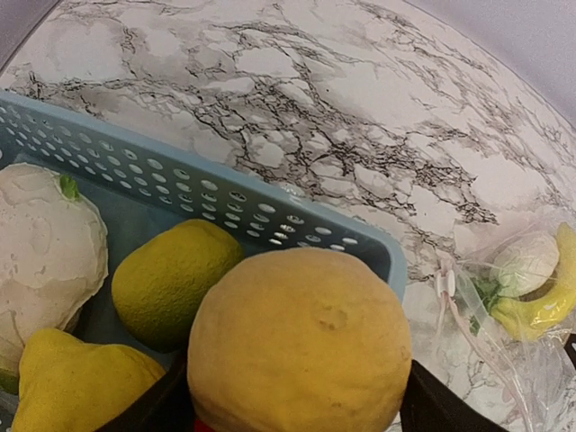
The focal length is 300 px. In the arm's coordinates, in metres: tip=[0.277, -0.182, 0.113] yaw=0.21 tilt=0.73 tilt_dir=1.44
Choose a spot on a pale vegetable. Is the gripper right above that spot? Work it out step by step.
Pale vegetable: pixel (526, 263)
Spot straight below the gripper: (296, 380)
Gap right in the picture ≈ 0.244 m
Gap up in the picture ≈ 0.045 m
Picture right, in the arm's axes = (cos(yaw), sin(yaw)) = (cos(0.21), sin(0.21)) = (0.978, 0.208)
Picture up, in the arm's axes = (-sin(yaw), cos(yaw)) = (-0.208, 0.978)
Move = gap right × picture right + gap up × picture up = 0.244 × (0.978, 0.208) + 0.045 × (-0.208, 0.978) = (0.229, 0.095) m
New position = tip + move = (0.277, -0.182) + (0.229, 0.095) = (0.506, -0.087) m
Length of the move = √(0.229² + 0.095²) = 0.248 m
Lined up (within 0.02 m)? 0.248 ≥ 0.02, so no
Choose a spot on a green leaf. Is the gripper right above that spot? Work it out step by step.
Green leaf: pixel (68, 184)
Spot straight below the gripper: (296, 380)
Gap right in the picture ≈ -0.110 m
Gap up in the picture ≈ 0.081 m
Picture right, in the arm's axes = (cos(yaw), sin(yaw)) = (cos(0.21), sin(0.21)) = (0.978, 0.208)
Picture up, in the arm's axes = (-sin(yaw), cos(yaw)) = (-0.208, 0.978)
Move = gap right × picture right + gap up × picture up = -0.110 × (0.978, 0.208) + 0.081 × (-0.208, 0.978) = (-0.124, 0.056) m
New position = tip + move = (0.277, -0.182) + (-0.124, 0.056) = (0.153, -0.126) m
Length of the move = √((-0.124)² + 0.056²) = 0.136 m
Lined up (within 0.02 m)? 0.136 ≥ 0.02, so no
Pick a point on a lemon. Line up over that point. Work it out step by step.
Lemon: pixel (160, 283)
Spot straight below the gripper: (296, 380)
Gap right in the picture ≈ -0.051 m
Gap up in the picture ≈ 0.033 m
Picture right, in the arm's axes = (cos(yaw), sin(yaw)) = (cos(0.21), sin(0.21)) = (0.978, 0.208)
Picture up, in the arm's axes = (-sin(yaw), cos(yaw)) = (-0.208, 0.978)
Move = gap right × picture right + gap up × picture up = -0.051 × (0.978, 0.208) + 0.033 × (-0.208, 0.978) = (-0.057, 0.022) m
New position = tip + move = (0.277, -0.182) + (-0.057, 0.022) = (0.220, -0.160) m
Length of the move = √((-0.057)² + 0.022²) = 0.061 m
Lined up before moving (within 0.02 m)? 0.061 ≥ 0.02, so no
